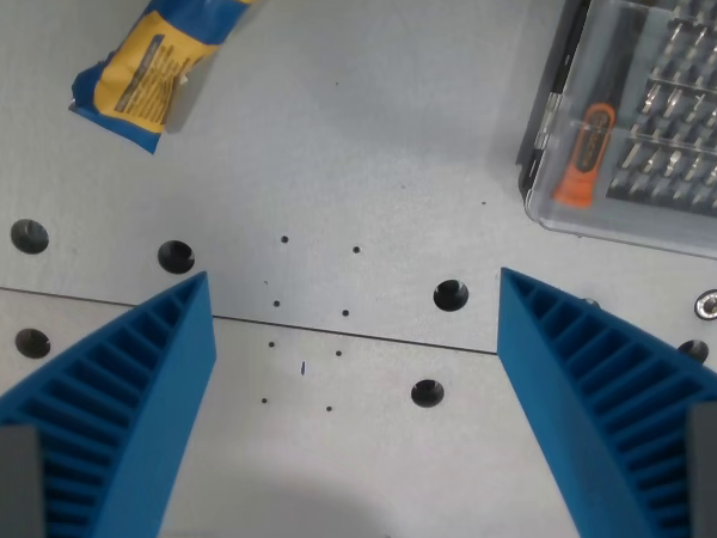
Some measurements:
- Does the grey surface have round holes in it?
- Yes, there are several round holes in the surface.
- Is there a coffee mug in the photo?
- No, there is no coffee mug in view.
- Tell me if the blue bag at <166, 59> is nearer to the camera than 59 cm.
- yes
- In this picture, how far from the camera is the grey metal table at <357, 154>?
- 34.7 cm
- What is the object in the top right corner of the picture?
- It is a clear plastic case holding a screwdriver handle and many small metal bits.
